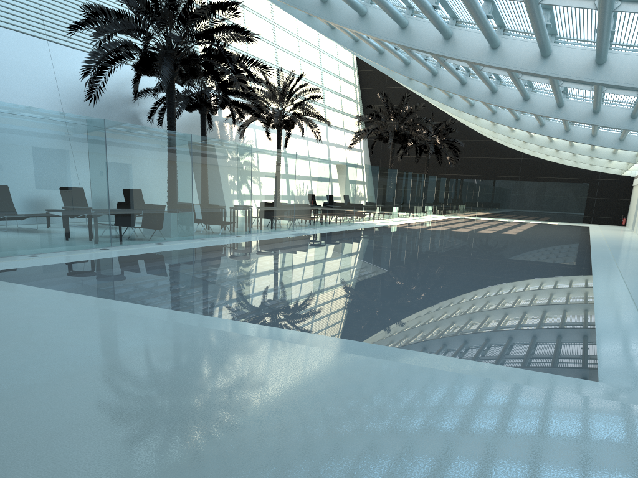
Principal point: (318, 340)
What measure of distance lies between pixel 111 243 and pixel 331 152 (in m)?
27.4

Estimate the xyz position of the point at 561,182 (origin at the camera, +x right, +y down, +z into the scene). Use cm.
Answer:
(1632, -1062, 3662)

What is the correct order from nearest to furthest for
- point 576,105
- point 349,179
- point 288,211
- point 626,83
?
point 626,83, point 576,105, point 288,211, point 349,179

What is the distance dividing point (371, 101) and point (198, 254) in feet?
115

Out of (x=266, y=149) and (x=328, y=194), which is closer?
(x=266, y=149)

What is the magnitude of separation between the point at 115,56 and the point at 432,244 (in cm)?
1029

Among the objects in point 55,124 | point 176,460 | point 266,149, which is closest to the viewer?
point 176,460

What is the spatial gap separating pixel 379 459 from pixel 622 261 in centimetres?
1367

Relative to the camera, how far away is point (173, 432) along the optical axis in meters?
3.25

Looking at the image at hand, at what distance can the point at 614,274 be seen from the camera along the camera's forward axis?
11.7 m

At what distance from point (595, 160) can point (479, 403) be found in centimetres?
3247

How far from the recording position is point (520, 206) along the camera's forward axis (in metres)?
38.0

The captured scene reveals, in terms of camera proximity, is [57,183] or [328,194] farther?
[328,194]

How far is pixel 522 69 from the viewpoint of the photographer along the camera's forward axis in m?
10.3

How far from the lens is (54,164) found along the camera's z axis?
411 inches

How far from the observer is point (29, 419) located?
132 inches

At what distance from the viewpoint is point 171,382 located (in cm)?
407

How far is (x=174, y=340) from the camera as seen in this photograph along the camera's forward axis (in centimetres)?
515

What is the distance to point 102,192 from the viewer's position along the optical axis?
1156 centimetres

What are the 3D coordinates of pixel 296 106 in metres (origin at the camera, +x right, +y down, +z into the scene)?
(-1.03, -10.88, 25.32)

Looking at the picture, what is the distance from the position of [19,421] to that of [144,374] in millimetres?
1055

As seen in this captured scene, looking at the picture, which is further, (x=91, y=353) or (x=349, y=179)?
(x=349, y=179)

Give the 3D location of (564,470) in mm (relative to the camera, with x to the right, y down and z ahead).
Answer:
(1367, 727, 3029)
